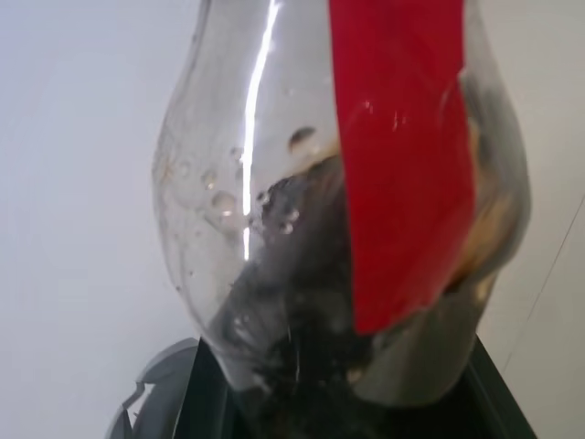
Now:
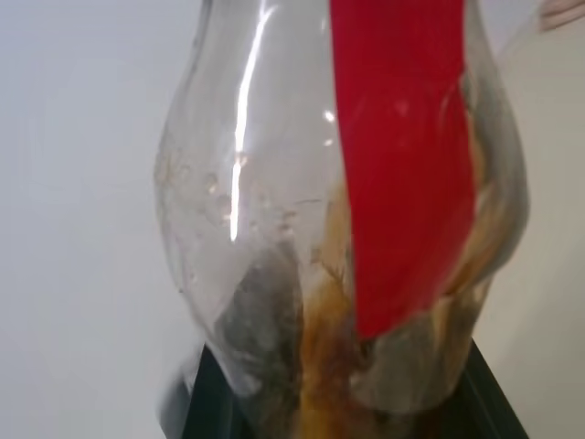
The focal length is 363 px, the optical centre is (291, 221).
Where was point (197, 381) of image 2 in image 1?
on the gripper
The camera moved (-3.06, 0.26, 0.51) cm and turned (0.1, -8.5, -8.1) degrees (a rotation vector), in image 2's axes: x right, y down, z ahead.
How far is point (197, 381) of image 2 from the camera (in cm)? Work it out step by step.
In image 1: it moves with the camera, so can't triangulate
Depth by eye ≈ 6.4 cm
